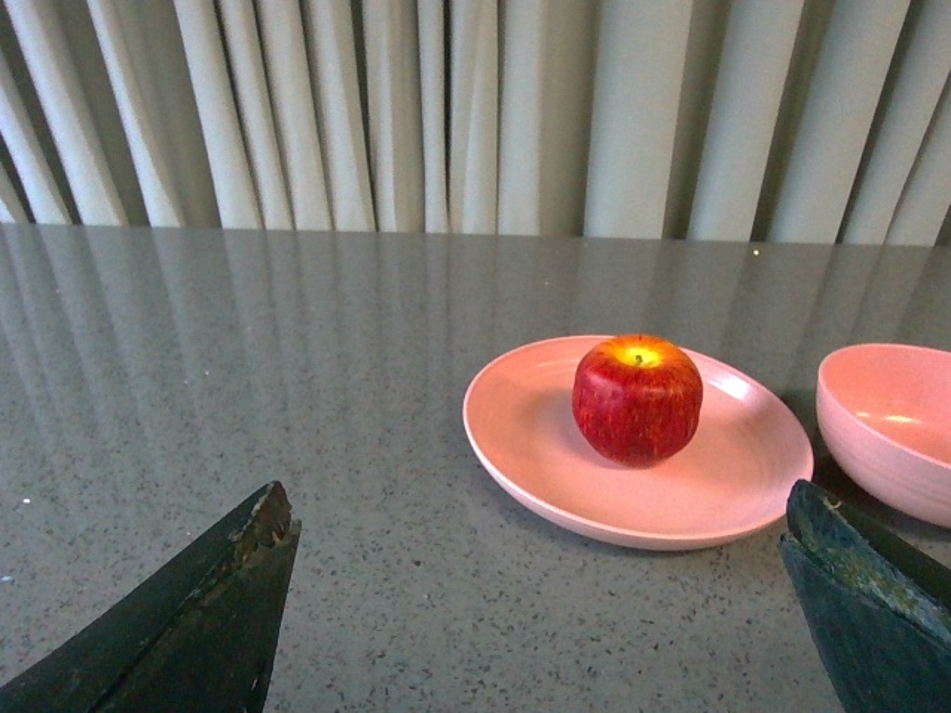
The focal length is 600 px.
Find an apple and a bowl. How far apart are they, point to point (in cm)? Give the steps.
Apple: at (639, 385), depth ≈ 30.2 cm
Bowl: at (883, 394), depth ≈ 37.0 cm
Gap in the image plane ≈ 17.4 cm
Depth gap = 37.0 - 30.2 = 6.8 cm
Total distance = √(gap in the image plane² + depth gap²) = √(17.4² + 6.8²) = 18.7 cm
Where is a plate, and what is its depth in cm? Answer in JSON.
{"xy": [721, 490], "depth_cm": 31.9}
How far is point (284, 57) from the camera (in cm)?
61.6
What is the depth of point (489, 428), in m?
0.35
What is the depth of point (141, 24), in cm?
62.8
